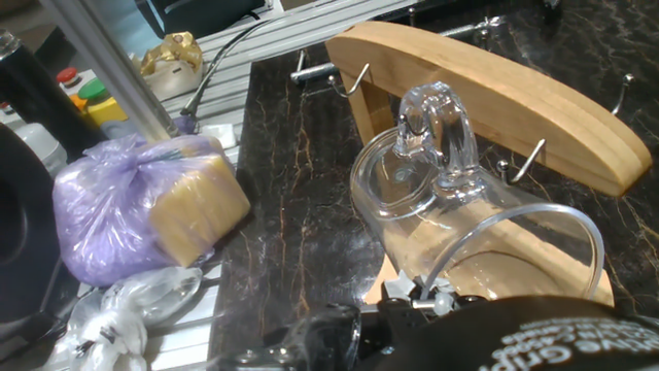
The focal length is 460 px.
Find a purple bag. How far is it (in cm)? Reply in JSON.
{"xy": [118, 211], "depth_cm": 44.1}
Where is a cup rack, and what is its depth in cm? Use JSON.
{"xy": [484, 92], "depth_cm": 21.1}
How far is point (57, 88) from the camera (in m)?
0.620
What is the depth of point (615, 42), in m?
0.551
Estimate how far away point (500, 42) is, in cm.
61.9
